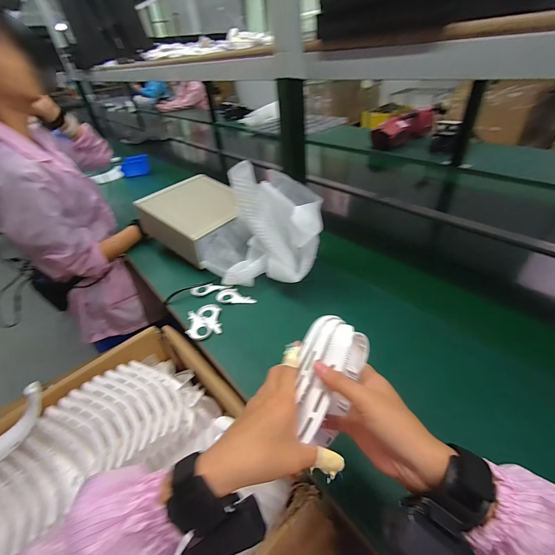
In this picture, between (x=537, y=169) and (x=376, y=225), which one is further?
(x=376, y=225)

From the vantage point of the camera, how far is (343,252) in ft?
2.47

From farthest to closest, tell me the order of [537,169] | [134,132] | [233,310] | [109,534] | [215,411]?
[134,132] → [537,169] → [233,310] → [215,411] → [109,534]

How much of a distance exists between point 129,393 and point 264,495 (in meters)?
0.28

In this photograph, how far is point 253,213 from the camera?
66.2 cm

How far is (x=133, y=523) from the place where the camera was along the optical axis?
0.665ft

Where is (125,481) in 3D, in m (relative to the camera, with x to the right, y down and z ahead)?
(-0.129, 0.173, 0.233)

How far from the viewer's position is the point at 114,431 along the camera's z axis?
0.43 m

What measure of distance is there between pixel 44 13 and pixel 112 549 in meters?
2.31

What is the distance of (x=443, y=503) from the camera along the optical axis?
21.7cm

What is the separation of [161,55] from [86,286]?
80.2cm

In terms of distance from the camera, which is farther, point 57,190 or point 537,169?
point 537,169

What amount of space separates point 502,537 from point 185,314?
591mm

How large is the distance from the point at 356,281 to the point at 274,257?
23.0 cm

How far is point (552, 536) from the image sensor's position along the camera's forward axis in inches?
7.80

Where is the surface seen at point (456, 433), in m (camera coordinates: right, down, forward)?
(0.369, 0.321, 0.578)

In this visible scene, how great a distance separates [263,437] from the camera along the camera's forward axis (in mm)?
249

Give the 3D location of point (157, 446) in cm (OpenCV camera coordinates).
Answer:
(-19.5, 27.5, 45.2)

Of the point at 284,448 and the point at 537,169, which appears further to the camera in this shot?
the point at 537,169

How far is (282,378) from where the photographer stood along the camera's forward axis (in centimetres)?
30.5

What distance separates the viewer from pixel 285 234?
670mm

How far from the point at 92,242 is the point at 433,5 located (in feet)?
2.96

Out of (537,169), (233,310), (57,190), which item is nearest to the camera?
(233,310)
